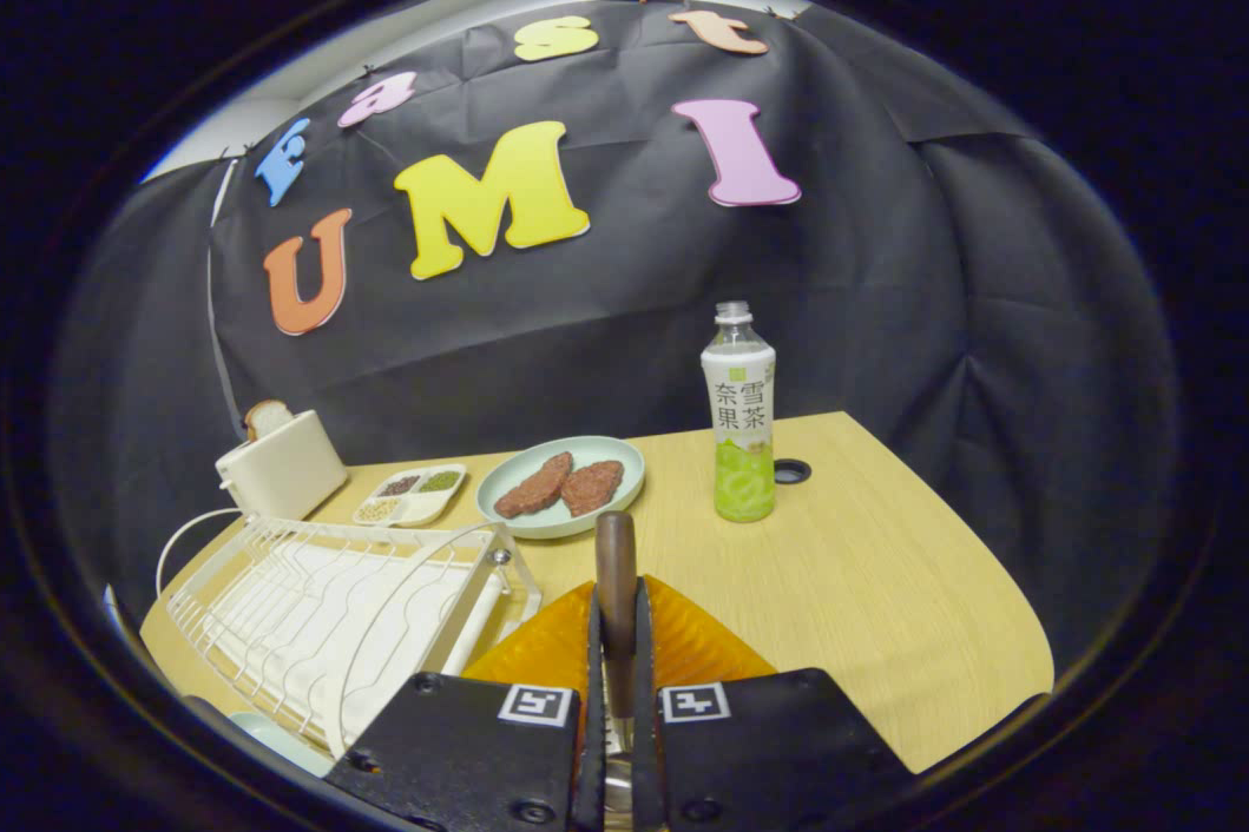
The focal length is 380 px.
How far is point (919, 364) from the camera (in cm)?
54.0
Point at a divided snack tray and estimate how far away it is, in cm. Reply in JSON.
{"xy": [412, 495], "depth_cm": 46.2}
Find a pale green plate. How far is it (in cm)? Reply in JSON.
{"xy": [563, 486], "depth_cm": 42.8}
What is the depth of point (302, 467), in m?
0.448
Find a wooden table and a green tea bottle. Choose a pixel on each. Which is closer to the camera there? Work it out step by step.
Wooden table: pixel (870, 579), depth ≈ 23.0 cm
Green tea bottle: pixel (742, 414), depth ≈ 29.5 cm
Depths: 23.0 < 29.5
Closer: wooden table
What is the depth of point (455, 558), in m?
0.331
